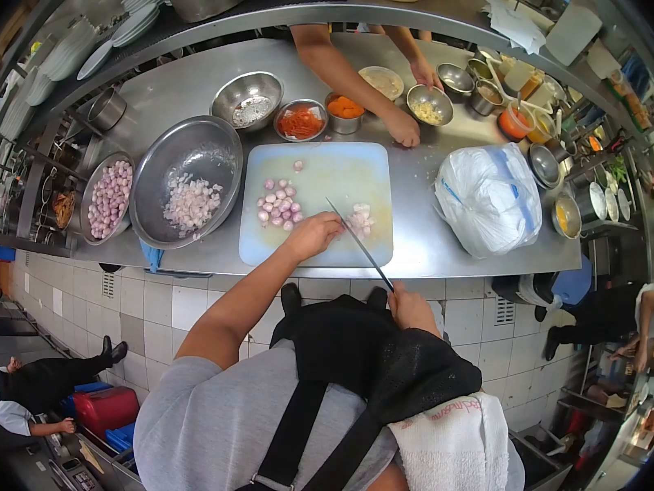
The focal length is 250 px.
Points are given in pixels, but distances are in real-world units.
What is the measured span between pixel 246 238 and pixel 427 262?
48.4 centimetres

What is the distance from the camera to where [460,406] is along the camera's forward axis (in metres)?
0.166

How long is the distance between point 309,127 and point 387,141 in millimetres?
235

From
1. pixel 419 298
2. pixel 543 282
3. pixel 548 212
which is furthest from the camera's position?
pixel 543 282

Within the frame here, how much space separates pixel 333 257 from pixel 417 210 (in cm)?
28.0

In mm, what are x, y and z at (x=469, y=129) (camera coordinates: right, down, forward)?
(489, -396, 699)

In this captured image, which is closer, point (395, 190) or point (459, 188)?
point (459, 188)

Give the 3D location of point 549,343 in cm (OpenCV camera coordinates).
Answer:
(181.9, 81.5, 133.3)

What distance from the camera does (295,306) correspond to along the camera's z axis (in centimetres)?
141.8

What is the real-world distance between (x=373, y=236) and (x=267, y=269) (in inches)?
10.51

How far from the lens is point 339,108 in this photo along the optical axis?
632mm

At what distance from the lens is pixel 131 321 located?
144.1cm

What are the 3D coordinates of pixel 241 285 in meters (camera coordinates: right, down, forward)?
(-0.157, 0.074, 0.444)

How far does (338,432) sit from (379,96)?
684mm

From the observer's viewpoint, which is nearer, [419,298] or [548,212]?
[419,298]

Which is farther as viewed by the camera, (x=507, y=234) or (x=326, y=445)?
(x=507, y=234)

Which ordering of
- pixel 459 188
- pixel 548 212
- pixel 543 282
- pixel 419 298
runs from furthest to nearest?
pixel 543 282, pixel 548 212, pixel 459 188, pixel 419 298

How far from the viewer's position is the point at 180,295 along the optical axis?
1448mm

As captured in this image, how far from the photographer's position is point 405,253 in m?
0.672

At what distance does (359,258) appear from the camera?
604 millimetres

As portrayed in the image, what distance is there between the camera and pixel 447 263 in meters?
0.635

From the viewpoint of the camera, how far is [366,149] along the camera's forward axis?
0.641m

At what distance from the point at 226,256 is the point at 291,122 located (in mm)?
422
